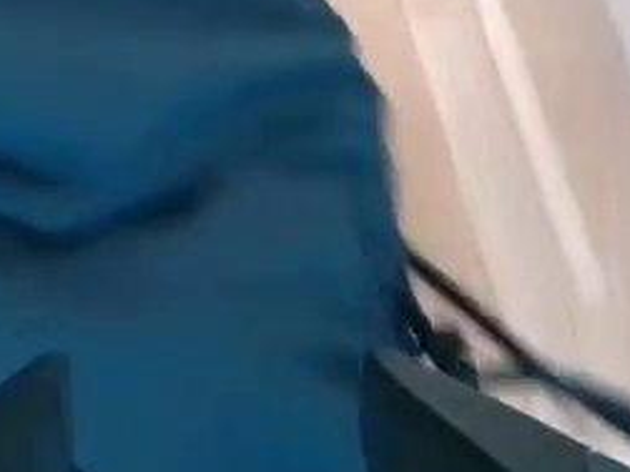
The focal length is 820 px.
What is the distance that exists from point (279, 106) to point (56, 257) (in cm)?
6.5

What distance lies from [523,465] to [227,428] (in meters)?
0.112

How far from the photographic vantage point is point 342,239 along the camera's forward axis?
197 millimetres

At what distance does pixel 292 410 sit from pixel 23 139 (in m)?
0.085

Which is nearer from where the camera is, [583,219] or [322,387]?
[322,387]

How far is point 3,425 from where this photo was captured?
2.97 inches

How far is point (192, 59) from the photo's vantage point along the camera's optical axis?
0.618ft

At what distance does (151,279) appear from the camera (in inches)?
7.41

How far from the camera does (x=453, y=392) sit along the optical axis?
3.75 inches

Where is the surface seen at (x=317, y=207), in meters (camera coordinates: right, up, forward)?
(0.000, 0.007, 0.199)

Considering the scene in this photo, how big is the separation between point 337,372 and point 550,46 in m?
0.242

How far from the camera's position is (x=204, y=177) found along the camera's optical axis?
196 millimetres

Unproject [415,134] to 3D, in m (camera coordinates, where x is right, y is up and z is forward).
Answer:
(0.038, 0.041, 0.346)

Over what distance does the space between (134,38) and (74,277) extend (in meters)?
0.058

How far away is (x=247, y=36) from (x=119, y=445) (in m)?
0.100

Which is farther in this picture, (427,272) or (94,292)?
(427,272)

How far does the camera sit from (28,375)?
0.090m

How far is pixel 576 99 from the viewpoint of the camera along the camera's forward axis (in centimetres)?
37.5

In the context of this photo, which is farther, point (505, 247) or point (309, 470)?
point (505, 247)

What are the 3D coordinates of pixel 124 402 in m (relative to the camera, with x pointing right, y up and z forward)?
(-0.043, -0.038, 0.180)

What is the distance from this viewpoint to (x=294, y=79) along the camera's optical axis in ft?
0.646
